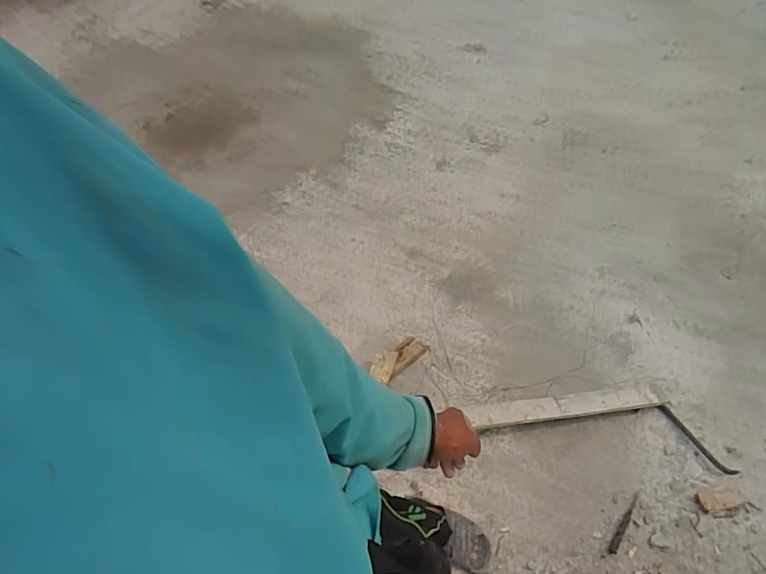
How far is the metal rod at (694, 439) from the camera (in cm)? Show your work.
Edge pixels: (657, 406), (734, 475)
Actual size ≈ 29.1 cm
Size in pixels = √((734 − 657)² + (475 − 406)²) = 103 px
Focal length ≈ 500 px
Distance = focal length × actual size / size in pixels = 500 × 29.1 / 103 = 141.3 cm
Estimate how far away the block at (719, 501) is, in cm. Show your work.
Edge pixels: (695, 501), (745, 501)
Actual size ≈ 12.9 cm
Size in pixels = 745 − 695 = 50 px
Distance = focal length × actual size / size in pixels = 500 × 12.9 / 50 = 129.0 cm
